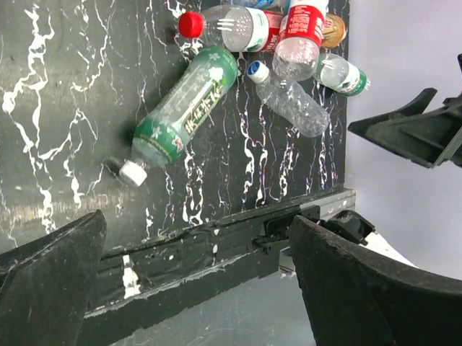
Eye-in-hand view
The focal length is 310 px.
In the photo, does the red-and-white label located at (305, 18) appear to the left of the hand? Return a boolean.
False
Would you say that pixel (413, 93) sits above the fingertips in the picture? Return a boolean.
True.
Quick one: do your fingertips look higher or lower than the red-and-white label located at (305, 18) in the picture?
In the picture, the fingertips appear lower than the red-and-white label located at (305, 18).
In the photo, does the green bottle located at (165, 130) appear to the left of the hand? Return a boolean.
True
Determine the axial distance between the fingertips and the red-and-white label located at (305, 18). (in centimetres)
Looking down the gripper's axis, the fingertips are behind the red-and-white label located at (305, 18) by 37.1 centimetres.
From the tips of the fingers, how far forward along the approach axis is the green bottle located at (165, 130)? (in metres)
Along where the gripper points, the separation between its tips and the green bottle located at (165, 130) is 0.197 metres.
